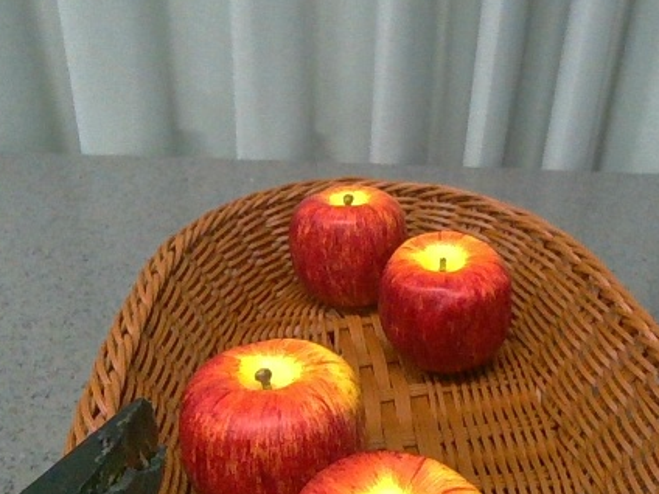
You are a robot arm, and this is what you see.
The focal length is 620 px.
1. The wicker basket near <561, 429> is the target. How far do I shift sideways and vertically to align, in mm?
right by 92 mm; down by 141 mm
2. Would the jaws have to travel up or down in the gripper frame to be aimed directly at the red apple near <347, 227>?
down
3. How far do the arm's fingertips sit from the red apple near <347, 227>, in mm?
248 mm
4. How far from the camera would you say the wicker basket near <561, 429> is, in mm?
293 mm
